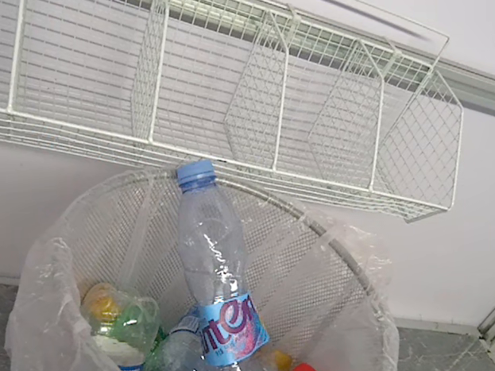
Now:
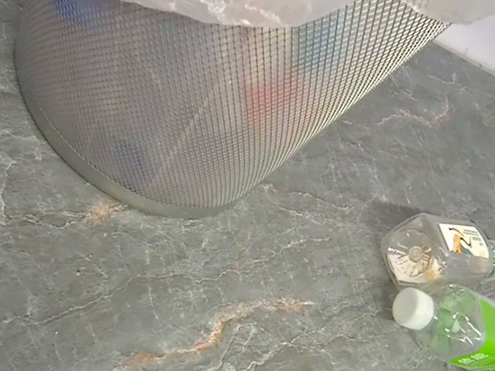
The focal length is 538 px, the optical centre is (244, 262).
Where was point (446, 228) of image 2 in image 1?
out of view
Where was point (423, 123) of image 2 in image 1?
out of view
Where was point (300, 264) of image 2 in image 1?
out of view
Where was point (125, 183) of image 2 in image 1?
out of view
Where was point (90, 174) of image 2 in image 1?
out of view
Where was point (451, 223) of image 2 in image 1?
out of view
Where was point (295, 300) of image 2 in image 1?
out of view
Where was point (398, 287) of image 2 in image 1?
out of view
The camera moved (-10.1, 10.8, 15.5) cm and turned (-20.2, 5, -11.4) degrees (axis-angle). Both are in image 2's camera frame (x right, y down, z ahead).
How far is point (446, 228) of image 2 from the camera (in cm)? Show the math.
Same point in image 1: out of view, so can't triangulate
Estimated depth ≈ 48.6 cm
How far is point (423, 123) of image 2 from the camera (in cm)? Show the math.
Same point in image 1: out of view, so can't triangulate
Estimated depth ≈ 66.4 cm
